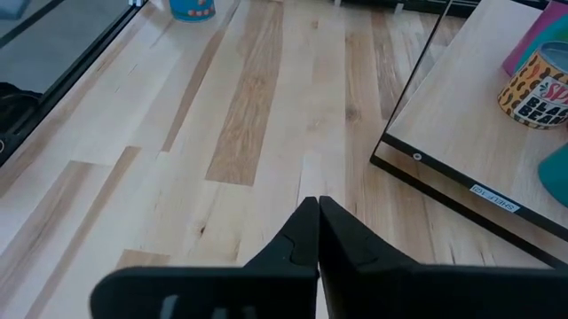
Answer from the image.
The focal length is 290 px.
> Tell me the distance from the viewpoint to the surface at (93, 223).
around 23.9 cm
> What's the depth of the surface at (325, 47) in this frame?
around 43.8 cm
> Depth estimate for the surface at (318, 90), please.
around 37.7 cm
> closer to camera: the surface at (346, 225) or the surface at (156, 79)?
the surface at (346, 225)
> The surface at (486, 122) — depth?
around 29.6 cm
